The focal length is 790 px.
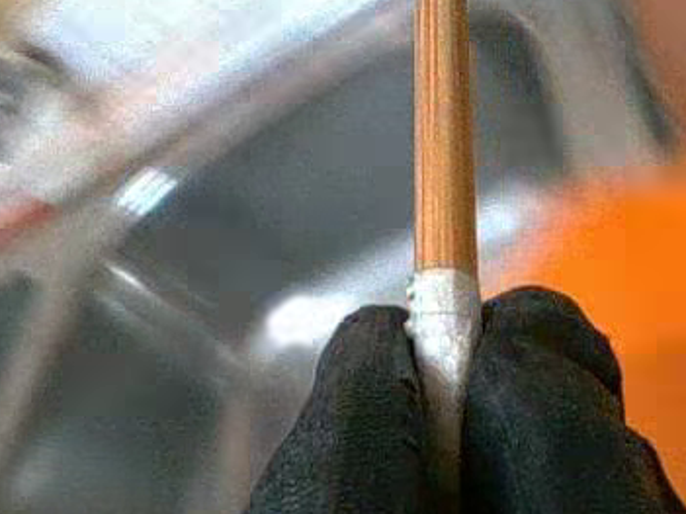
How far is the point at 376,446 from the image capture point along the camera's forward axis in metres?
0.067

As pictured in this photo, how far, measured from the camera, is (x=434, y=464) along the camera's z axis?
0.076m

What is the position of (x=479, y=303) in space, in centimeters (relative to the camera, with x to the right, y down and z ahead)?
(1.6, 0.6, 9.2)

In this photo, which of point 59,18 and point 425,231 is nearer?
point 425,231

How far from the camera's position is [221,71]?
1.715 ft

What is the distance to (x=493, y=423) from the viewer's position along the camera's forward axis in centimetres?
7.1

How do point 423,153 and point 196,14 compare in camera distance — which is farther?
point 196,14

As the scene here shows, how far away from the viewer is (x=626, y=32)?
31.4 cm

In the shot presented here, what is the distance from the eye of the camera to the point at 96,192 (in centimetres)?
58.0

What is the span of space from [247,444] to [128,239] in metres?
0.158

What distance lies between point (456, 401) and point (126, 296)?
0.464 meters

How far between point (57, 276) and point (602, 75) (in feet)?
1.264

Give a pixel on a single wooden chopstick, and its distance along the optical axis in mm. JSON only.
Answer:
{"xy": [436, 45], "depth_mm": 109}

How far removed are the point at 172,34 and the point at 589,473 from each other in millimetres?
520

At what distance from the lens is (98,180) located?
58.1cm

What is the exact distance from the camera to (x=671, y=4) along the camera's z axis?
308 mm

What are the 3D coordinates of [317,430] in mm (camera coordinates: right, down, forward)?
(-2, 15, 70)

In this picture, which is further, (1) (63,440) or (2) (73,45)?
(2) (73,45)
